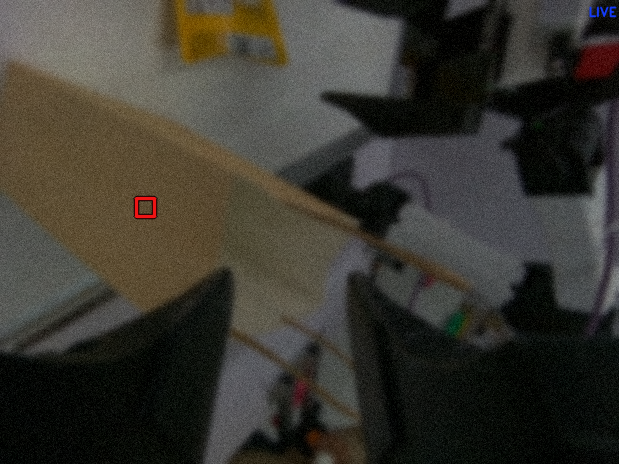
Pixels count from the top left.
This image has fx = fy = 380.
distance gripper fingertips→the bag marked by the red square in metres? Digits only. 0.083
